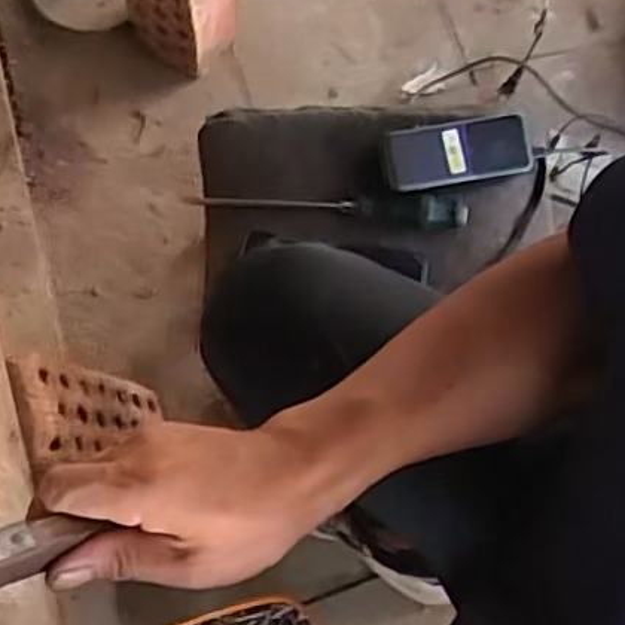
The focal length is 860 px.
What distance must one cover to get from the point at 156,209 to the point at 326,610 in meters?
0.518

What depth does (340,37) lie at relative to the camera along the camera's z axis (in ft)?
3.896

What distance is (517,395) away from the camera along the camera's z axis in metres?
0.455

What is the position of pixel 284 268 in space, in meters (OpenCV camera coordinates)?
(-0.018, -0.029, 0.570)

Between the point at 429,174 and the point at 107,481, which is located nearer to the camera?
the point at 107,481

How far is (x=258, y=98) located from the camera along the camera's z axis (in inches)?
45.46

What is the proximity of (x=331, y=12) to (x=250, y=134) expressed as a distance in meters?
0.464

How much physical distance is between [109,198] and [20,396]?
40.1cm

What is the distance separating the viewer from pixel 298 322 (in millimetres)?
550

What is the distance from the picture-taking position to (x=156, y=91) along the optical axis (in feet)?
3.721

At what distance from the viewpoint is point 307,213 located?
0.787m

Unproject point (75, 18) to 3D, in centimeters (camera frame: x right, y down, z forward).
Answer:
(-31.6, -39.0, 115.2)

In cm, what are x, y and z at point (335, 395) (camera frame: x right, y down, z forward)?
(1.2, 4.3, 44.7)

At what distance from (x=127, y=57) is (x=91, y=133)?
0.120 metres

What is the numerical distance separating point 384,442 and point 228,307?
6.07 inches

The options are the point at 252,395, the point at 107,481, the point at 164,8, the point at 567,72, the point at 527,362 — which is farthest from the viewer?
the point at 567,72

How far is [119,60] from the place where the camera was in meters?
1.142

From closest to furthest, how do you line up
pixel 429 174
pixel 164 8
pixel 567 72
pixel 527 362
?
pixel 527 362
pixel 429 174
pixel 164 8
pixel 567 72

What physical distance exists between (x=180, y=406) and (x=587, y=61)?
70.0 centimetres

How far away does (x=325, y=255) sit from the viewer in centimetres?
58.8

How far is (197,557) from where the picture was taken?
386 millimetres

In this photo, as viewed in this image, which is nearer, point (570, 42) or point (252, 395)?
point (252, 395)
